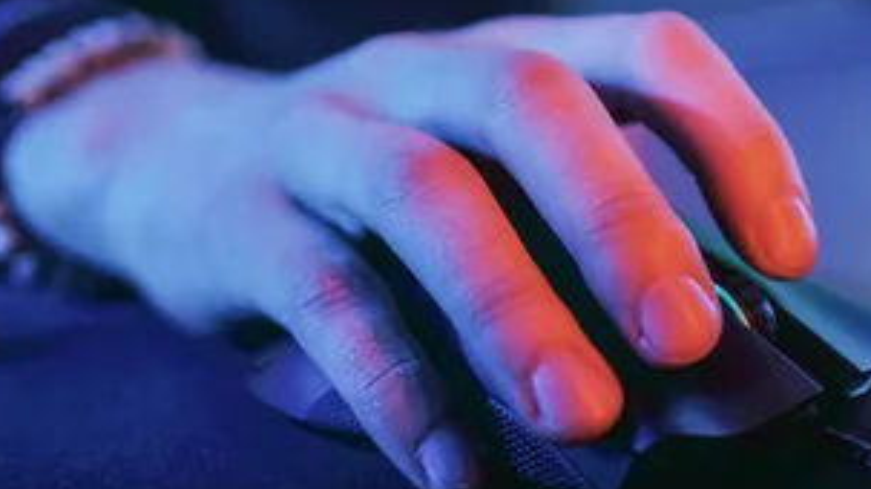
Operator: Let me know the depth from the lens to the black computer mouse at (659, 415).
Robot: Approximately 0.48 metres.
